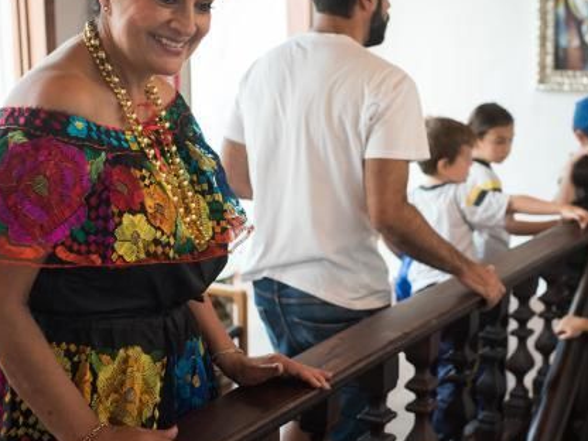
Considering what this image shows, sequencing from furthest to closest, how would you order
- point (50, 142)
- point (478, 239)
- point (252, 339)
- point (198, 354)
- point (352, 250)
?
point (252, 339)
point (478, 239)
point (352, 250)
point (198, 354)
point (50, 142)

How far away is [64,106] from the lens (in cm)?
158

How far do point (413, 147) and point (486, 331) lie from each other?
2.10ft

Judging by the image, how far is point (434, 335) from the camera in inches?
95.0

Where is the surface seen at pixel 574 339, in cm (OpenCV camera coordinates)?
(83, 35, 329)

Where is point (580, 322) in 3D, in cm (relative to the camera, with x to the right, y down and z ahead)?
(85, 30, 327)

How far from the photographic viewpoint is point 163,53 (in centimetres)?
165

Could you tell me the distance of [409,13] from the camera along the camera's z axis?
7.40 meters

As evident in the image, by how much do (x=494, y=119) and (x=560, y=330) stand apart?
92cm

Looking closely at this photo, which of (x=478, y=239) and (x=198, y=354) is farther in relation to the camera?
(x=478, y=239)

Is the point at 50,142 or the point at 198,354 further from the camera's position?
the point at 198,354

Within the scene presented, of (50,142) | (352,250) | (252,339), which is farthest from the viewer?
(252,339)

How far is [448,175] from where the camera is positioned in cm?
368

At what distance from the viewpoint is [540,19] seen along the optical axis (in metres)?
6.89

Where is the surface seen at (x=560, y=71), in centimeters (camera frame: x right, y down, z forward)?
(164, -92, 688)

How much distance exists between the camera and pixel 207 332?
1.92m

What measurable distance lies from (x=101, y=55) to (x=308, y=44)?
3.67ft

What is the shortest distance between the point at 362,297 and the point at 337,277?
8cm

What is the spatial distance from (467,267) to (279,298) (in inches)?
19.3

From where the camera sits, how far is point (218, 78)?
7.17 meters

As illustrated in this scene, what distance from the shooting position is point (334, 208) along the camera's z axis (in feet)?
8.90

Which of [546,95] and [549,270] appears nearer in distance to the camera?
[549,270]

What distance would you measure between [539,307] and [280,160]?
399 cm
